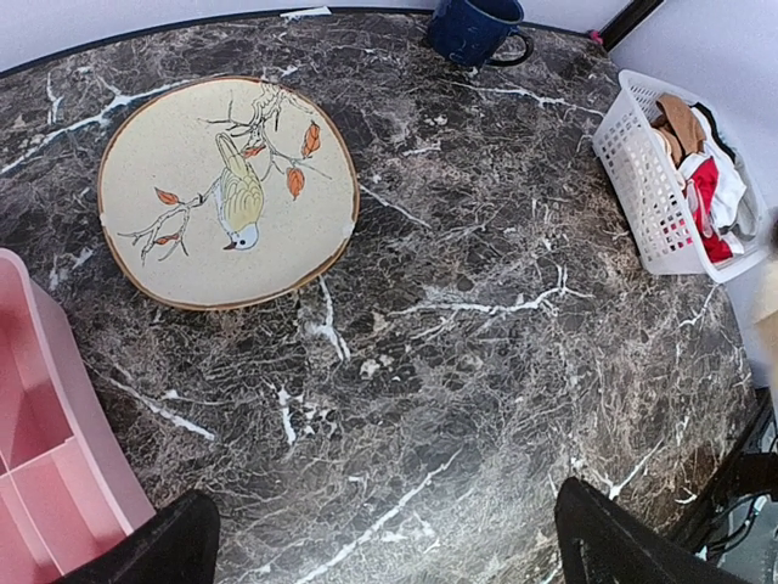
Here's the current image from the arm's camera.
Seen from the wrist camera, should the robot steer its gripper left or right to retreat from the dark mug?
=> left
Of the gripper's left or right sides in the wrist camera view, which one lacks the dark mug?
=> left
